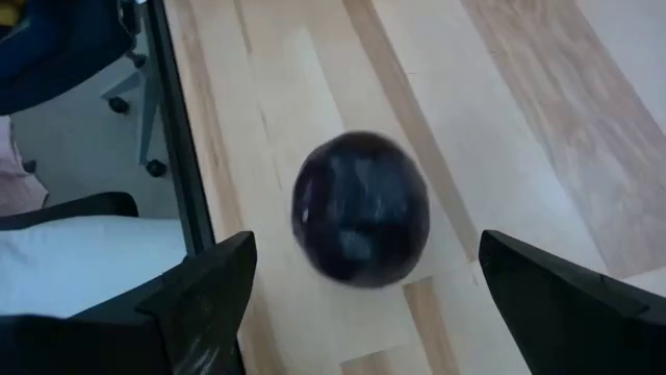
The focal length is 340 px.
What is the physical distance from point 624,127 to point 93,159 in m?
1.833

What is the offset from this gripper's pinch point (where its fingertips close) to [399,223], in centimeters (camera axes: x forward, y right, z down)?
(2.1, 1.3, -0.6)

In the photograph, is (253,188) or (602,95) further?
(253,188)

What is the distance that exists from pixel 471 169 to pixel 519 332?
0.098 metres

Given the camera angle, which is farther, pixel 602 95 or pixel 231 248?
pixel 602 95

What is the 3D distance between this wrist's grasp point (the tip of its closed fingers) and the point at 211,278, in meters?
0.051

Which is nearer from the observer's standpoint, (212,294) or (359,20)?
(212,294)

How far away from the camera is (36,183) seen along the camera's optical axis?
1.602m

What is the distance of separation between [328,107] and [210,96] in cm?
8.8

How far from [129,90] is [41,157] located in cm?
61.6

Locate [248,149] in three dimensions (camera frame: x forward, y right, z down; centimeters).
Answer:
(21.3, -5.6, -2.5)

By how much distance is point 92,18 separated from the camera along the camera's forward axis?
79.1 centimetres

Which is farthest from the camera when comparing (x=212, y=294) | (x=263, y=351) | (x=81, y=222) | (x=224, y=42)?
(x=81, y=222)

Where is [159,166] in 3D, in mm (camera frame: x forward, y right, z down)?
(1314, -692, -91)

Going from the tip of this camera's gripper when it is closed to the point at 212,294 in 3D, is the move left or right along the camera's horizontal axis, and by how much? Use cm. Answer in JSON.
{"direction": "left", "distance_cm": 3.9}

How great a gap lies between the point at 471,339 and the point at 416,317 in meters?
0.026

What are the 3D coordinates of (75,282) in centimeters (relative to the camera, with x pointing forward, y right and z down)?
(43.2, -33.8, 12.0)

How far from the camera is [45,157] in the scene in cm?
163.5

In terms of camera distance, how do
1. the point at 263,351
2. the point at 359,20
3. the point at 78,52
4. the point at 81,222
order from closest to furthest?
the point at 263,351, the point at 359,20, the point at 81,222, the point at 78,52

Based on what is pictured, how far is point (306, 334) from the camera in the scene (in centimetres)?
17.9

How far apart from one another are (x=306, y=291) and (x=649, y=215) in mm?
162

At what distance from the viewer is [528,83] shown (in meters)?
0.169

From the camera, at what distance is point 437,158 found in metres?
0.176

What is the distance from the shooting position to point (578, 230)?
0.151 m

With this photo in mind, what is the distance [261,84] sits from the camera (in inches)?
8.64

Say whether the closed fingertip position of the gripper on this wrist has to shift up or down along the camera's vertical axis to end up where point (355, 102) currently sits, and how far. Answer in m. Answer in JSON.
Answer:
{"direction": "up", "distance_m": 0.069}

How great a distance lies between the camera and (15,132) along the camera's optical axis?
1.759 m
